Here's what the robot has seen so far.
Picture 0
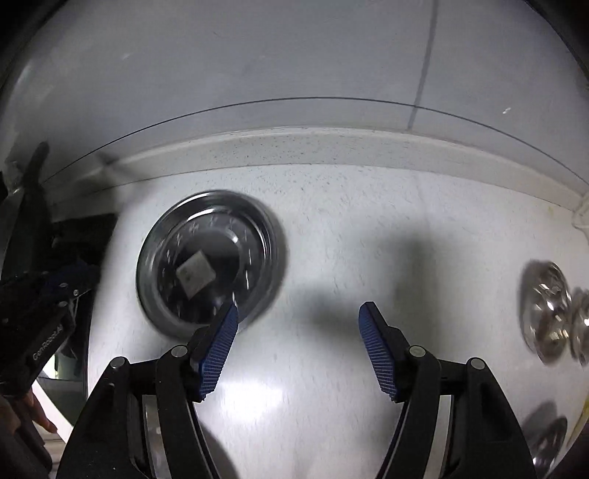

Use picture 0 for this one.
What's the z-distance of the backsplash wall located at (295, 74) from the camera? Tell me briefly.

About 196 millimetres.

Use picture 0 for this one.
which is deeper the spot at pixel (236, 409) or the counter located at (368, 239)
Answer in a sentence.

The counter located at (368, 239), it's more distant.

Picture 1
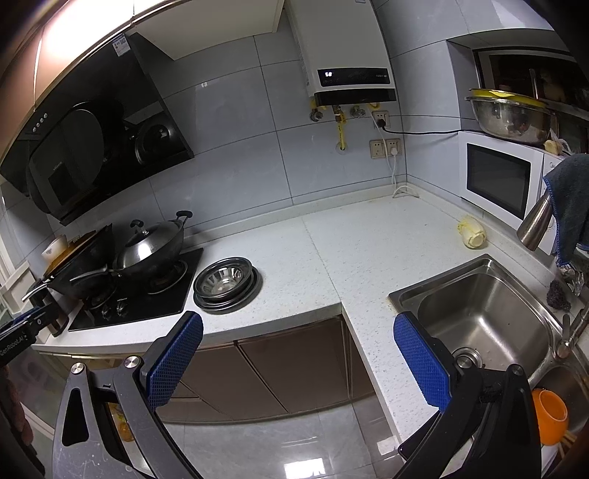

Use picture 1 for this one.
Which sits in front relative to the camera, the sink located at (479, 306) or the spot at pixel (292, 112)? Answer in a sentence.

The sink located at (479, 306) is closer.

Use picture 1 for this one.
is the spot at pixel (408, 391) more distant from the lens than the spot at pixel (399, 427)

yes

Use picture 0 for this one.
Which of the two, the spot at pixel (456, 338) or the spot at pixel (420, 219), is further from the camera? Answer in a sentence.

It would be the spot at pixel (420, 219).

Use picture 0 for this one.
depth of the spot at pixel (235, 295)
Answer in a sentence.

Its depth is about 216 millimetres.

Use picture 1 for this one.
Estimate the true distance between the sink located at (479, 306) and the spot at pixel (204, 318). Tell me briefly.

Somewhere around 759 millimetres.

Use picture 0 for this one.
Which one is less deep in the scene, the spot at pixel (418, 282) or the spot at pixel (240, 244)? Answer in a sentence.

It's the spot at pixel (418, 282).

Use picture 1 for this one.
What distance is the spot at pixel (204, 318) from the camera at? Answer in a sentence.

The camera is 538 millimetres from the spot at pixel (204, 318).

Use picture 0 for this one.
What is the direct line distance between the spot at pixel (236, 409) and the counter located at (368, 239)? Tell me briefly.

Around 219 millimetres.

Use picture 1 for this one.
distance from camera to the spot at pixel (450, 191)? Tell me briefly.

About 694 millimetres.

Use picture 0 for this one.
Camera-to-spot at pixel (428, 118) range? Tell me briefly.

217 millimetres, roughly.

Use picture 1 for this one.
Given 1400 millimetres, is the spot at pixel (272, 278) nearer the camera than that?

yes

